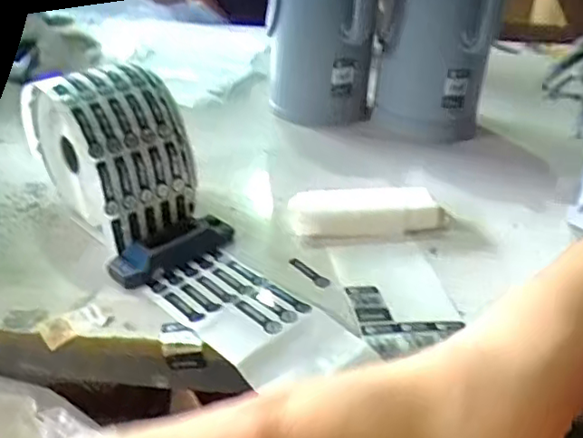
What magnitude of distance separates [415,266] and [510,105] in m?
0.503

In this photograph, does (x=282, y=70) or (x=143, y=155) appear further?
(x=282, y=70)

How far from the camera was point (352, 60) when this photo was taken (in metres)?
0.839

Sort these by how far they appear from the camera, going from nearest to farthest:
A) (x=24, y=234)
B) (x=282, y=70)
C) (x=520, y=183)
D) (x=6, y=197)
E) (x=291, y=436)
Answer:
(x=291, y=436)
(x=24, y=234)
(x=6, y=197)
(x=520, y=183)
(x=282, y=70)

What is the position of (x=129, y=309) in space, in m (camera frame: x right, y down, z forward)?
(-0.146, 0.082, 0.542)

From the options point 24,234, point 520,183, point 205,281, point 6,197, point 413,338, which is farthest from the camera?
point 520,183

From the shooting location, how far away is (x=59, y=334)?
20.41 inches

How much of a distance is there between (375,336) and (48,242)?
35.3 centimetres

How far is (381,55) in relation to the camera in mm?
871

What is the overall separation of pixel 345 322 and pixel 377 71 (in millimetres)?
498

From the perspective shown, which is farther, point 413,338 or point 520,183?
point 520,183

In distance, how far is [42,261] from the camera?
1.973ft

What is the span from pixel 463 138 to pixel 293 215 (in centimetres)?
35.7

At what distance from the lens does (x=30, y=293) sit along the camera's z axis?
55.8cm

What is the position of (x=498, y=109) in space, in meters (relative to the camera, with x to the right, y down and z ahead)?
(0.361, -0.191, 1.054)

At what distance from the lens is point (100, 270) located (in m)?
0.581

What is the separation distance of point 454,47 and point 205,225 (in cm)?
39.1

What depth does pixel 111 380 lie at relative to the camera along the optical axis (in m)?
0.531

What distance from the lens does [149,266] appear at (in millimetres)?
573

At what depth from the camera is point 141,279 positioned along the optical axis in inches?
22.56

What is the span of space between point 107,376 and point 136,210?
165 millimetres

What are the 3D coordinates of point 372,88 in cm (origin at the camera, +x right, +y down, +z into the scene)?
(12.5, -20.2, 93.4)

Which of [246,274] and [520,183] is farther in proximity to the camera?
[520,183]
